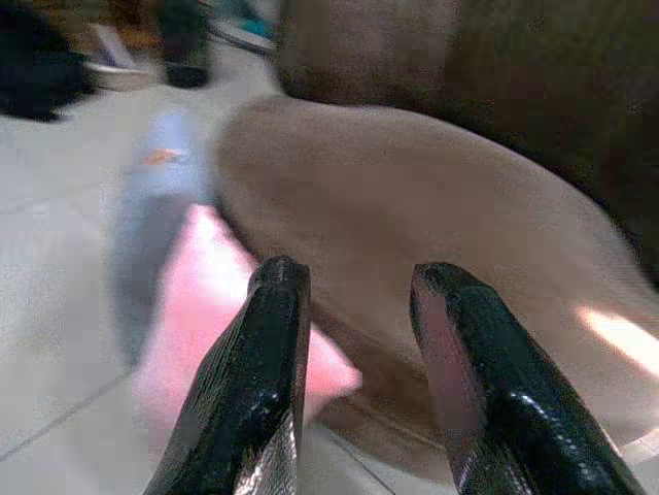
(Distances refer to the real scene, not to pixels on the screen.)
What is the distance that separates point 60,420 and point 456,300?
2.598 feet

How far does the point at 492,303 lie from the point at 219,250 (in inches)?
16.94

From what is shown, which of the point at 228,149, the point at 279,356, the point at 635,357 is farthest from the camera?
the point at 228,149

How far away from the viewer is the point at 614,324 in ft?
1.470

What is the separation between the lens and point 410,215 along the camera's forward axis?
0.499 metres

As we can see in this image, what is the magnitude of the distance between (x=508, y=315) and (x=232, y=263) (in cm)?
42.0

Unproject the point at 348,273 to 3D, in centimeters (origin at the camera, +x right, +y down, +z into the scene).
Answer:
(1.7, 2.9, 45.4)

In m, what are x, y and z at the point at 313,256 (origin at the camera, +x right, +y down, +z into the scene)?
(-0.021, 0.011, 0.468)

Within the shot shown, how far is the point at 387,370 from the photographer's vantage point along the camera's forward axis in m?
0.418

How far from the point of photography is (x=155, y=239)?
0.512 metres

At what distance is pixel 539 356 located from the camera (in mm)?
65

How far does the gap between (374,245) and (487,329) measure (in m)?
0.400

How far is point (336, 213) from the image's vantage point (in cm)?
49.1

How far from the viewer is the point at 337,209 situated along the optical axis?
49.5 cm

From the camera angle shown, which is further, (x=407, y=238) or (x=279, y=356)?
(x=407, y=238)

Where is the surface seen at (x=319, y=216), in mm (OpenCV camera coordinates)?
(-15, -36, 490)

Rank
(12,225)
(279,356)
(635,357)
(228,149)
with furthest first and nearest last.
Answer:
(12,225) > (228,149) > (635,357) > (279,356)

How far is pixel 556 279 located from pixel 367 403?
0.850 ft

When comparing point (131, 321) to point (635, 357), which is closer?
point (635, 357)

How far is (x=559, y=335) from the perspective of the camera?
1.396 feet

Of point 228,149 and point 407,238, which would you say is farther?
point 228,149

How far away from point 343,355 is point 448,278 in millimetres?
366

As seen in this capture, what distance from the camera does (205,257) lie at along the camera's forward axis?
0.469 m
